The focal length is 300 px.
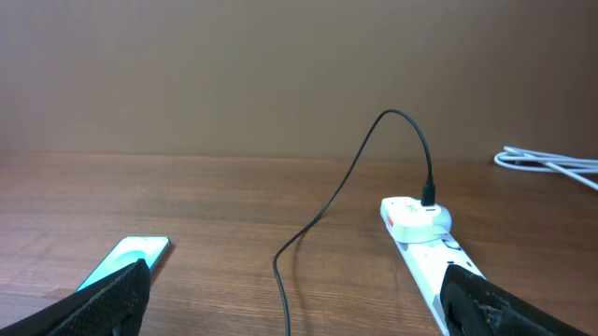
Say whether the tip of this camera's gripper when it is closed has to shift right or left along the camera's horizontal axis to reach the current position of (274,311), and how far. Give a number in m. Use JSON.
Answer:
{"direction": "left", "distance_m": 0.022}

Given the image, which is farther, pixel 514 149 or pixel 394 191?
pixel 514 149

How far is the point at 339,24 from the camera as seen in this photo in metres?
0.535

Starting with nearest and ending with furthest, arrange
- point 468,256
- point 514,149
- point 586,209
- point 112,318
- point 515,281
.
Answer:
point 112,318, point 515,281, point 468,256, point 586,209, point 514,149

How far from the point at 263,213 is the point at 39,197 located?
16.08 inches

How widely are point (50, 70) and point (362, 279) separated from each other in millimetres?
743

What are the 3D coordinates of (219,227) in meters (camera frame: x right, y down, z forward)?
(-0.110, 0.087, 0.435)

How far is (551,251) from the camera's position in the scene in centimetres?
36.8

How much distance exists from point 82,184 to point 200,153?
22.9cm

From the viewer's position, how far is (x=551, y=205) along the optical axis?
455 millimetres

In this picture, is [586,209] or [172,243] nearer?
[172,243]

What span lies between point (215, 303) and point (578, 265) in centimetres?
41.1

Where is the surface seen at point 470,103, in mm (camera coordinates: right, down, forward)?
(328, -120, 566)

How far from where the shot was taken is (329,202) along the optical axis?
0.484 metres

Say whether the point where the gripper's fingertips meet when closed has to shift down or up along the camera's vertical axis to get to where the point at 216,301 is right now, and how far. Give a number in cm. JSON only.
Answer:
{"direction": "down", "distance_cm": 10.6}

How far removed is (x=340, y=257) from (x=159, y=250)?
22.6 centimetres

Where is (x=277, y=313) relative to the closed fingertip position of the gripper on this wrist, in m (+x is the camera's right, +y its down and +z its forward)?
(-0.018, 0.111, 0.206)

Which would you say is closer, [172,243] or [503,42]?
[172,243]

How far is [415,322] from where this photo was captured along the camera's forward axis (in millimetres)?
287

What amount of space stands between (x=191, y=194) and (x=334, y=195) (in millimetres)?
246

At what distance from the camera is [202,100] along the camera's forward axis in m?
0.627

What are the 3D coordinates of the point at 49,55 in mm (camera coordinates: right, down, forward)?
(-511, -232, 623)

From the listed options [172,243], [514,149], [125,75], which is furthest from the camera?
[125,75]

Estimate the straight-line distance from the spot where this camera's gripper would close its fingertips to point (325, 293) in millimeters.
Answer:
249

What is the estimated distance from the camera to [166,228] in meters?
0.436

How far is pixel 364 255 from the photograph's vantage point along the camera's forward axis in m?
0.373

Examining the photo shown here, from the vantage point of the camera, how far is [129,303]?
0.083m
